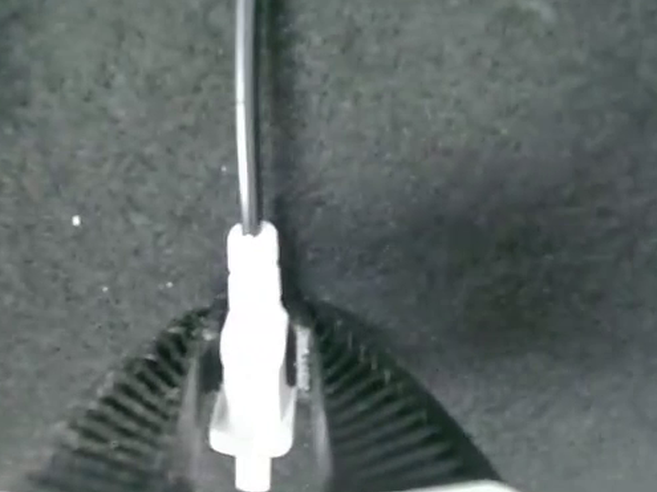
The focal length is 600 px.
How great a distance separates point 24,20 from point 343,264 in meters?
0.066

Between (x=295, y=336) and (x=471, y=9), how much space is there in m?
0.065

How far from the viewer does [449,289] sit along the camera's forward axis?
0.115 metres

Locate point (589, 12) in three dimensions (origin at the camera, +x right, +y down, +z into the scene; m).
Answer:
(0.038, -0.034, 0.090)

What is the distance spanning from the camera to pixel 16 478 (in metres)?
0.079

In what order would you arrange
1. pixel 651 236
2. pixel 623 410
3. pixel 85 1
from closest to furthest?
1. pixel 85 1
2. pixel 651 236
3. pixel 623 410

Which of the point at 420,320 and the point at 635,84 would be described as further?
the point at 420,320

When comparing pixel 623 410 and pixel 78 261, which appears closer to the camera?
pixel 78 261

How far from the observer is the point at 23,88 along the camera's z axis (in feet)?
0.307

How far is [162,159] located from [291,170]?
22 mm

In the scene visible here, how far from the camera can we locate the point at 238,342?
0.363 ft

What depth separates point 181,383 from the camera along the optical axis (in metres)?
0.100

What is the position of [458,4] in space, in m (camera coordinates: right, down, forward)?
(0.019, -0.035, 0.089)

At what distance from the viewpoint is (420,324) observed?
0.119 m

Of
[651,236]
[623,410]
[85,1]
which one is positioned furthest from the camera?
[623,410]

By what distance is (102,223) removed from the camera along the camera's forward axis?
106 mm

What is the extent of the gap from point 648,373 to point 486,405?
0.105ft

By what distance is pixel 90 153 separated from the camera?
0.326ft

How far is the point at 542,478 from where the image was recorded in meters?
0.142

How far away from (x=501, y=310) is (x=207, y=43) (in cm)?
7.2

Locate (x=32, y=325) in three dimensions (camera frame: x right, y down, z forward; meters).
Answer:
(-0.059, 0.016, 0.118)
